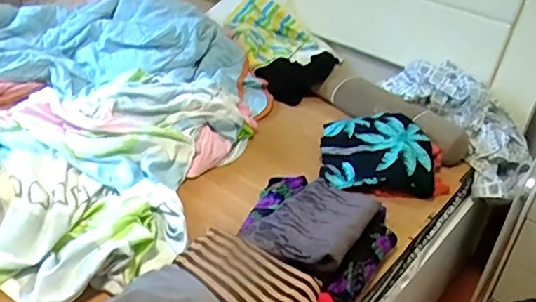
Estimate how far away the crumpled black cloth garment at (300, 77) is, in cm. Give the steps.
Edges: (273, 98), (330, 53)
Real size ≈ 21.6 cm
Apparent size = √((330 - 273)² + (98 - 53)²) = 73 px
Focal length ≈ 550 px
Distance = focal length × real size / apparent size = 550 × 21.6 / 73 = 162.7 cm
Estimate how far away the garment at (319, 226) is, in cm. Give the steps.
Edges: (240, 233), (381, 205)
Real size ≈ 26.5 cm
Apparent size = √((381 - 240)² + (233 - 205)²) = 144 px
Distance = focal length × real size / apparent size = 550 × 26.5 / 144 = 101.2 cm
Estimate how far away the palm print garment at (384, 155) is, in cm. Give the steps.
Edges: (321, 156), (433, 157)
Real size ≈ 26.3 cm
Apparent size = √((433 - 321)² + (157 - 156)²) = 112 px
Distance = focal length × real size / apparent size = 550 × 26.3 / 112 = 129.2 cm
